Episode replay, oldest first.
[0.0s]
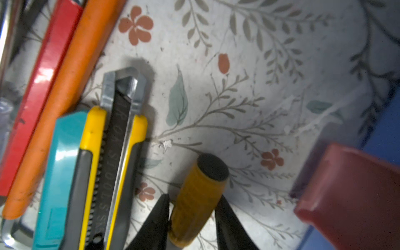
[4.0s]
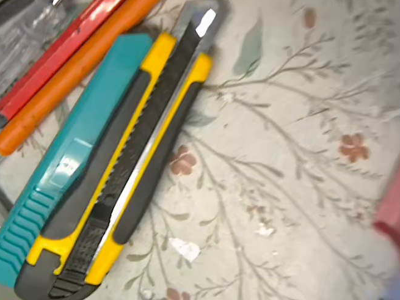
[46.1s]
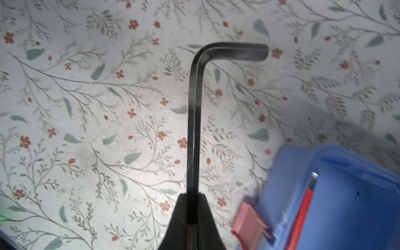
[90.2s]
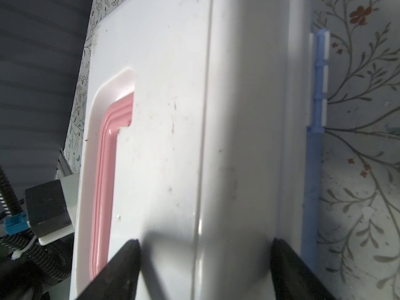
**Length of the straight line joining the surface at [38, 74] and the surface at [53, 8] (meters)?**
0.166

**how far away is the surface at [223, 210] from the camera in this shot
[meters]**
0.072

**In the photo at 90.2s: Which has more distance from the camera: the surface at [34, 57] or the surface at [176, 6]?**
surface at [34, 57]

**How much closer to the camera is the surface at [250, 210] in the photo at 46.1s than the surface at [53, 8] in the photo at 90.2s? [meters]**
0.326

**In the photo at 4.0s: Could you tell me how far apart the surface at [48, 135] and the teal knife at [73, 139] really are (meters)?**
0.033

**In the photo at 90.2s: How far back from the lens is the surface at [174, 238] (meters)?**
0.080

